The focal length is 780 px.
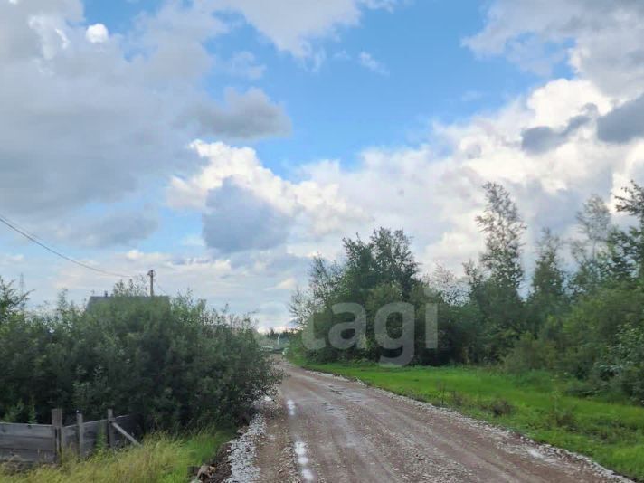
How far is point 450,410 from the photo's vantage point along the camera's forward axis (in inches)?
812

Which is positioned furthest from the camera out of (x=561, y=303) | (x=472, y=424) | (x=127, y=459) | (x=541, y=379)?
(x=561, y=303)

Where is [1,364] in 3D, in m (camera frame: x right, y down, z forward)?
(-7.01, 2.68, 17.23)

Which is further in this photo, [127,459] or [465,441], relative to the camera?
[465,441]

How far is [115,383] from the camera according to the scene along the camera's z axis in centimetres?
1745

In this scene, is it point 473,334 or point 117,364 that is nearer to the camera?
point 117,364

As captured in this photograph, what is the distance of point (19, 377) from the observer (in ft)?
57.0

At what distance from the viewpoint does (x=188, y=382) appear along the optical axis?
719 inches

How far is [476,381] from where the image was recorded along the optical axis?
99.2 feet

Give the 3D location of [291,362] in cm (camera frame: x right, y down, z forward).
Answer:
(-235, 947, 6108)

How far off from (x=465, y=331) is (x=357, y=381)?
14.4 m

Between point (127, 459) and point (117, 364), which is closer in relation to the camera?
point (127, 459)

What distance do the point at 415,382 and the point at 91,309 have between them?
15362 millimetres

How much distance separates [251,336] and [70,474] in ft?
31.7

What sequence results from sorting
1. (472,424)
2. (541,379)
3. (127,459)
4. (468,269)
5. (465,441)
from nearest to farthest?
(127,459)
(465,441)
(472,424)
(541,379)
(468,269)

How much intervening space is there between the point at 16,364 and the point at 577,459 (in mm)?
11844

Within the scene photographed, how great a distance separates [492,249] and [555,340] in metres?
23.2

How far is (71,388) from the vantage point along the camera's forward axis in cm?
1745

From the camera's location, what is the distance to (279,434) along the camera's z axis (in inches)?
657

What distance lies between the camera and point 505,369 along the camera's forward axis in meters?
33.9

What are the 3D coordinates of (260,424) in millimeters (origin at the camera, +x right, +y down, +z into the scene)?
(-1476, 4391, 18682)

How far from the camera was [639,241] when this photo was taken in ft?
108

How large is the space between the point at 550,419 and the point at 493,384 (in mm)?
11394
